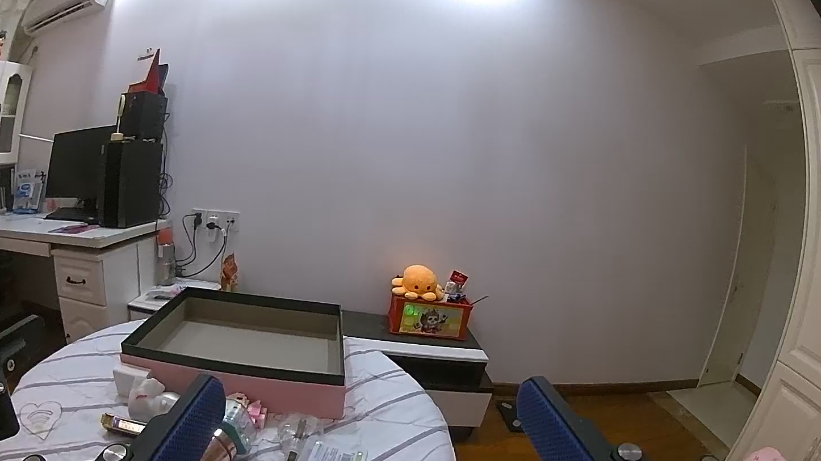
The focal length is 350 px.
Question: Can I get the width of the orange plush (cm)?
Answer: about 18.6 centimetres

Question: Work out how far the dark-rimmed box seen at x=279, y=351 is from the orange plush seen at x=418, y=282. (Unit: cm)
Answer: about 92.2 centimetres

